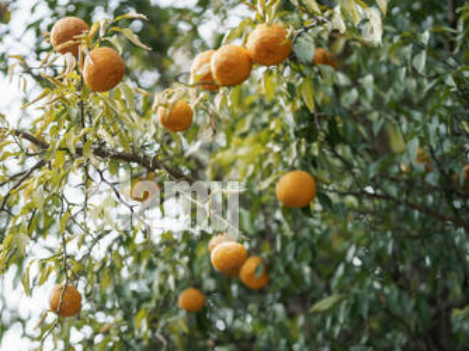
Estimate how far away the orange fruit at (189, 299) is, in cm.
241.2
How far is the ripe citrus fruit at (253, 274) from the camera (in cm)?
260.5
